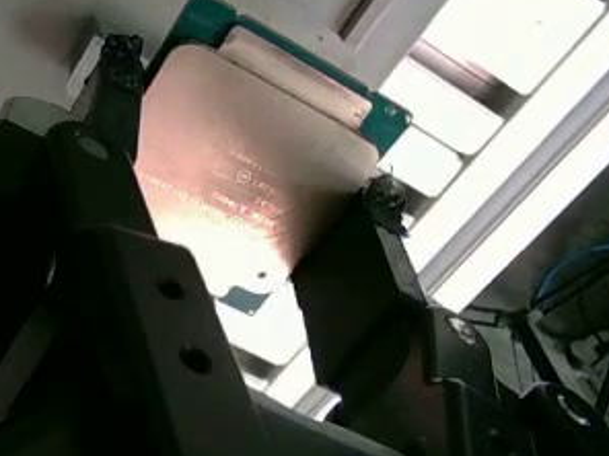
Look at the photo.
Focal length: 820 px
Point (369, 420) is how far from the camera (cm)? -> It's roughly 12cm from the lens.
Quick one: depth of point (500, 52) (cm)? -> That's 23cm.
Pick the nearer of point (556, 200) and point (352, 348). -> Closer: point (352, 348)
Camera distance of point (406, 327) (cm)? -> Somewhere near 13cm.
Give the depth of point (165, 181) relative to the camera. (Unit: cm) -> That's 14cm.
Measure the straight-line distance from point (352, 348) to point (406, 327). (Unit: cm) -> It comes to 1cm.
